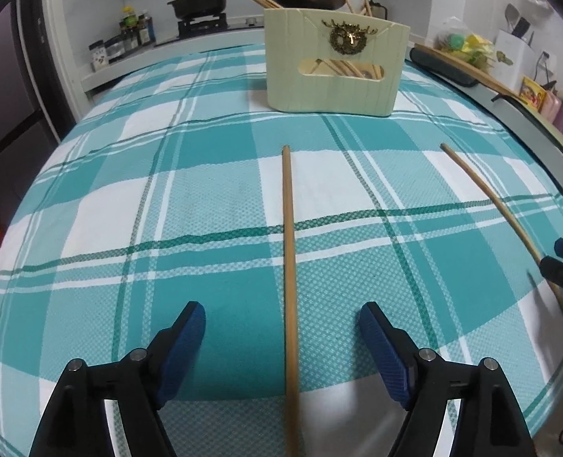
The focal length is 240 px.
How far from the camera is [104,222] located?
0.16 meters

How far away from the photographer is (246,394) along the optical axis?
0.09m

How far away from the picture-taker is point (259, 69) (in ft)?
1.24

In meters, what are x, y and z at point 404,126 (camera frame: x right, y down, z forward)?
(0.146, -0.123, 0.244)

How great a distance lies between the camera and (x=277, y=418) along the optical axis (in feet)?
0.27

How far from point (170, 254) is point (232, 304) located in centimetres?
5.3

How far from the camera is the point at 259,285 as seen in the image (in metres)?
0.13

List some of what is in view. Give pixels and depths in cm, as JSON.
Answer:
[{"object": "cream utensil holder", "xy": [333, 80], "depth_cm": 22.1}]

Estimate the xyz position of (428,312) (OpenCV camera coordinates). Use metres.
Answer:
(0.083, 0.046, 0.113)

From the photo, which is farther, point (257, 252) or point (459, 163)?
point (459, 163)

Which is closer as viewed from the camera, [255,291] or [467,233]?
[255,291]

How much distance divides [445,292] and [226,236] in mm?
140

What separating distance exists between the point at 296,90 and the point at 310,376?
10.10 inches

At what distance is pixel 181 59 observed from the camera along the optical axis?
513 mm

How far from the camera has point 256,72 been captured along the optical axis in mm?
365

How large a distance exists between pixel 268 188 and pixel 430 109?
1.016ft

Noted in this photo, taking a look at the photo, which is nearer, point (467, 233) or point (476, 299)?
point (476, 299)

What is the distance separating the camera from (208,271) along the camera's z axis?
0.13m
